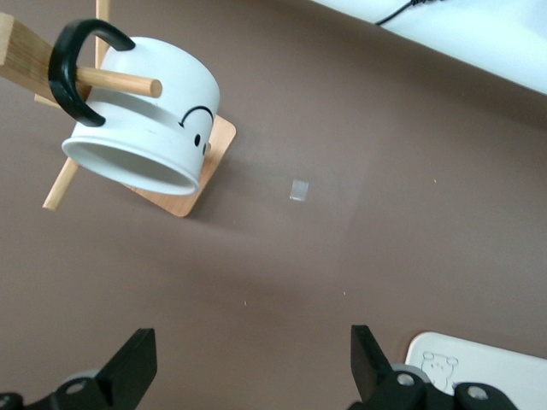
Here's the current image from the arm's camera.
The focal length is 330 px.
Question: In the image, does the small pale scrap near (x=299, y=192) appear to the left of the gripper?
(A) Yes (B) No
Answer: B

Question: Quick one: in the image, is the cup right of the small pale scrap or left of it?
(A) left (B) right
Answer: A

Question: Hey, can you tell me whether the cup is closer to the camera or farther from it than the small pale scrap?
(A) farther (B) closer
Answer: B

